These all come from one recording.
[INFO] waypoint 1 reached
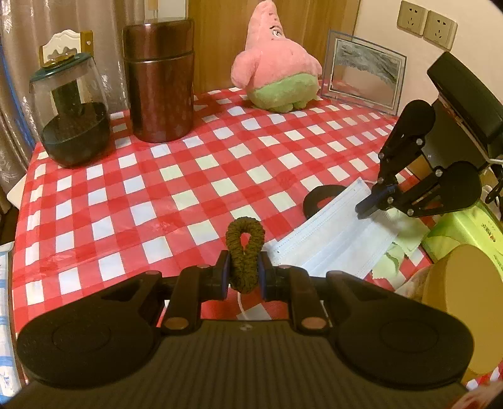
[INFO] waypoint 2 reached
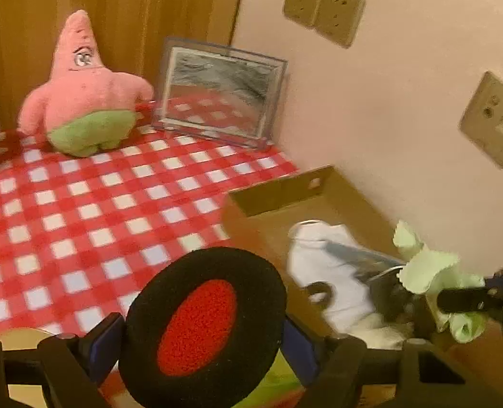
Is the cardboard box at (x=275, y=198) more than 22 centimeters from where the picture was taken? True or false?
true
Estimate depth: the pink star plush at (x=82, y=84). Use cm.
47.7
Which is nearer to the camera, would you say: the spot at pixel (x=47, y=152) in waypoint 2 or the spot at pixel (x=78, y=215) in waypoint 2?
spot at pixel (x=78, y=215) in waypoint 2
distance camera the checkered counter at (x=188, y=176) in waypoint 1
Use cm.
30.2
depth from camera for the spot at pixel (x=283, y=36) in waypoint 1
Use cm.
39.8
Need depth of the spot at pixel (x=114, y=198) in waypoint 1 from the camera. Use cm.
26.3
